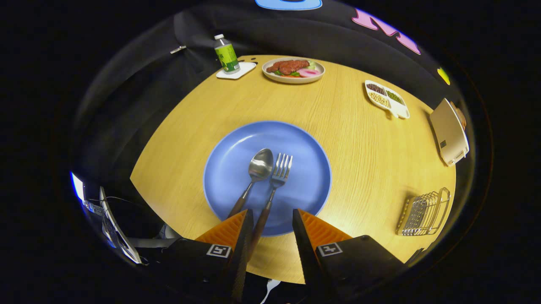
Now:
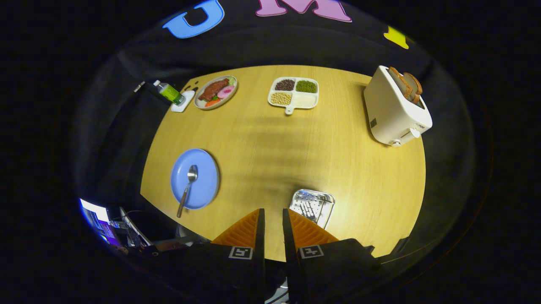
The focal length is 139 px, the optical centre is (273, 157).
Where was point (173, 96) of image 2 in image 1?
[230, 58]
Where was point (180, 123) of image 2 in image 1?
[230, 91]
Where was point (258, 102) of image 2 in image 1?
[354, 95]
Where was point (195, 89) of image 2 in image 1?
[255, 62]
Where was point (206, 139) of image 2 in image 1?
[288, 116]
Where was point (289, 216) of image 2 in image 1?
on the gripper
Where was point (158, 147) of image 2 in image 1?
[183, 116]
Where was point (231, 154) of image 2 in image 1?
[336, 145]
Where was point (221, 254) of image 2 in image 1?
on the gripper
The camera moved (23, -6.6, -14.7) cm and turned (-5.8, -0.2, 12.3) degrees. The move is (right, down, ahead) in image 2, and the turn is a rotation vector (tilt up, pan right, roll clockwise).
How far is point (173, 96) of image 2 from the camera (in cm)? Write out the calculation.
Match in image 1: (230, 58)
Lens distortion: too large to triangulate
Estimated depth ≈ 45.5 cm
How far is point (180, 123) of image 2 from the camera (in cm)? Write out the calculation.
Match in image 1: (230, 91)
Lens distortion: too large to triangulate
Estimated depth ≈ 49.3 cm
